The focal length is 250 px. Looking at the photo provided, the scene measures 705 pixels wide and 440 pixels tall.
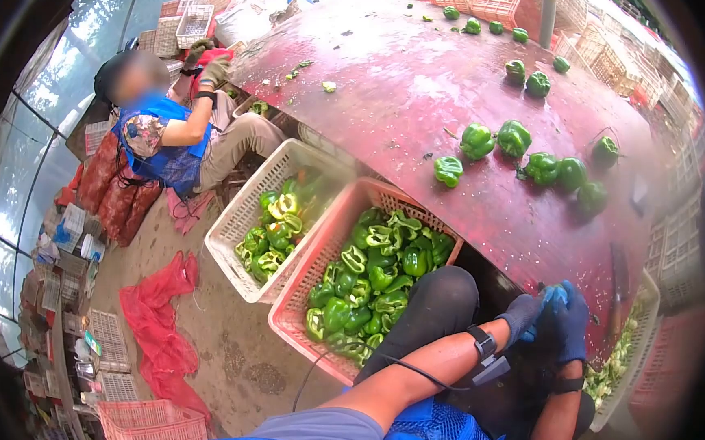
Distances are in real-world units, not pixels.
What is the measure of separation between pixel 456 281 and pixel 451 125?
0.473 metres

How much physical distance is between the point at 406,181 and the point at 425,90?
1.232ft

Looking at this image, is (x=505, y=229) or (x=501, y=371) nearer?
(x=501, y=371)

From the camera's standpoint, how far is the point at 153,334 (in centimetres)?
87.4

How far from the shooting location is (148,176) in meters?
0.743

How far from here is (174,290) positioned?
100.6 cm

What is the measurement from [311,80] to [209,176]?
571mm

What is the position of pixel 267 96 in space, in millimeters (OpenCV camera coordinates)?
(-358, -535, 940)

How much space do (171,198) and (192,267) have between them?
760 mm

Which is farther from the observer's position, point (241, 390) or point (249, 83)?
point (249, 83)

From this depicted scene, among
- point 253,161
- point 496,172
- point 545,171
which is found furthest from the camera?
point 253,161

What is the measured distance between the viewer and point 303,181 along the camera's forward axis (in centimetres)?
90.7

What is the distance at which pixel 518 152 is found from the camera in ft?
1.702

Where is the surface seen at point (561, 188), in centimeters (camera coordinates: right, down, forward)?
(54.8, -8.5, 48.0)

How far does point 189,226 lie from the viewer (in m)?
1.238

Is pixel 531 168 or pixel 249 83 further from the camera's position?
pixel 249 83

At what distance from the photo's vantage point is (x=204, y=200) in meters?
1.292

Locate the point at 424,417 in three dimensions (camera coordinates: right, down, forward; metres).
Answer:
(0.115, 0.298, 0.280)

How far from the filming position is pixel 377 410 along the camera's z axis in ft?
0.754

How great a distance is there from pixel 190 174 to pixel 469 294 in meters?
0.995

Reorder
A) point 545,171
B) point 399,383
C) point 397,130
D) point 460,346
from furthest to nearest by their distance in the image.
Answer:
point 397,130, point 545,171, point 460,346, point 399,383

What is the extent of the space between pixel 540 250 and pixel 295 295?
652mm

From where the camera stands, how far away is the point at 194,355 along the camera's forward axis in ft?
2.836
